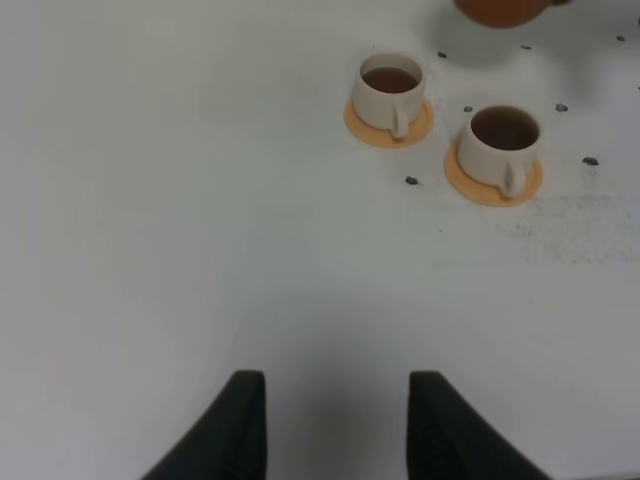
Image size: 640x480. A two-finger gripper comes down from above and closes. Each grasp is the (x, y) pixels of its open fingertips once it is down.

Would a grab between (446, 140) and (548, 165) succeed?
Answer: Yes

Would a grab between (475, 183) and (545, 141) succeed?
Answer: Yes

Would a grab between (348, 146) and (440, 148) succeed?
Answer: No

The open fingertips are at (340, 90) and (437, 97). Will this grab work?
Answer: Yes

